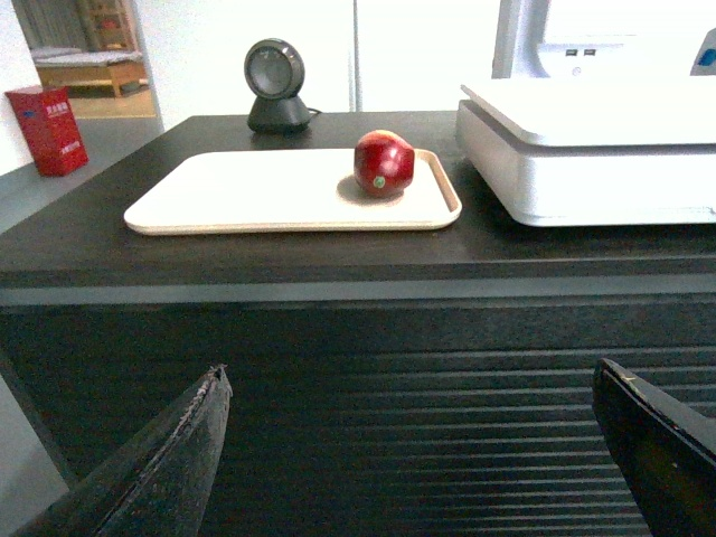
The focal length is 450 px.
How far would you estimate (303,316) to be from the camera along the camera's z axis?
0.357m

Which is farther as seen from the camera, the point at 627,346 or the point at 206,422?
the point at 627,346

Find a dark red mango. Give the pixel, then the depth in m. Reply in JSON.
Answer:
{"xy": [383, 166], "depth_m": 0.422}

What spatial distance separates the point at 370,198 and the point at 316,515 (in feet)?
1.081

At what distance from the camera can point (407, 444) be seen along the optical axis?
42.1cm

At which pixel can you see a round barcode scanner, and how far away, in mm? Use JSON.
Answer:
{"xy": [278, 83], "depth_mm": 689}

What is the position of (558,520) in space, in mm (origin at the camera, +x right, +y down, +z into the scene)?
(201, 258, 476)

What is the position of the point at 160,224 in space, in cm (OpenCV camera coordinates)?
(-18.0, -4.7, 38.7)

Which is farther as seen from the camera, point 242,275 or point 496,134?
point 496,134

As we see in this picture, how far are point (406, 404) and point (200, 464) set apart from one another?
1.075ft

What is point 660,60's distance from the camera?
625 mm

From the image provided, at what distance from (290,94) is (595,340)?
56.2cm

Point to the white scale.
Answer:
(582,144)

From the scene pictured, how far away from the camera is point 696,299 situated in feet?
1.167

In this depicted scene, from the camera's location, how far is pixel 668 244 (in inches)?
13.90

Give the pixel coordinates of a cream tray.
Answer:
(245, 195)

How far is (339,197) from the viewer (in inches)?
18.02

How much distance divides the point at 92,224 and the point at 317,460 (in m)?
0.307

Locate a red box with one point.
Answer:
[48,131]

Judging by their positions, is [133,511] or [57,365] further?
[57,365]

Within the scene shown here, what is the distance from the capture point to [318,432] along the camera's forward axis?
41.0 centimetres

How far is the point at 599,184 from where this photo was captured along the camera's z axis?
333mm
